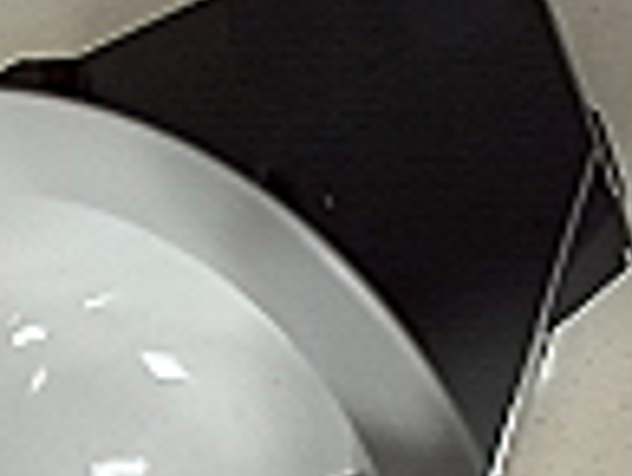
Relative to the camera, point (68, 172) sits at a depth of 5 inches.
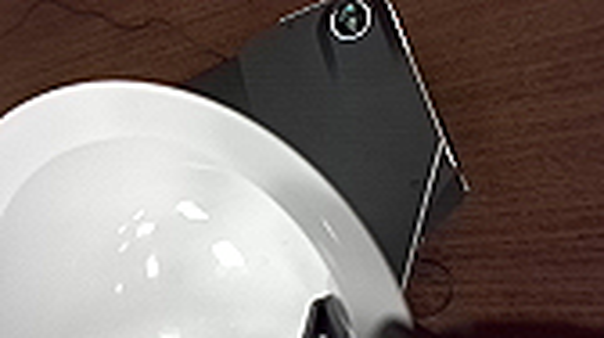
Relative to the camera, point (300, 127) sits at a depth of 17 inches.
